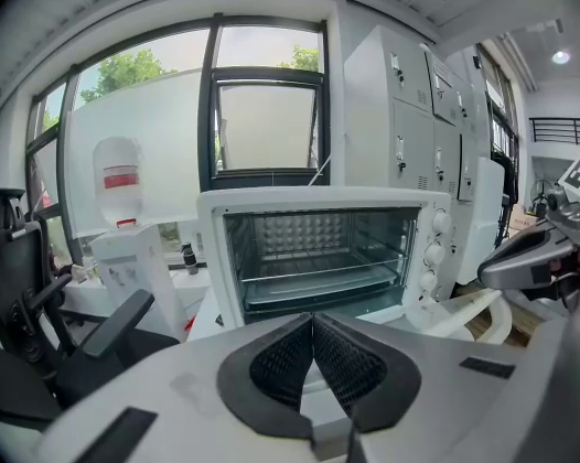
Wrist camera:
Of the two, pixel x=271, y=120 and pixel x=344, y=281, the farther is pixel x=271, y=120.
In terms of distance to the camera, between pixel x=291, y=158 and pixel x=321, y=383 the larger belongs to pixel x=291, y=158.
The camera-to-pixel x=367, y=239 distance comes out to 42 centimeters.
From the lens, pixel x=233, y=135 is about 122 centimeters away.
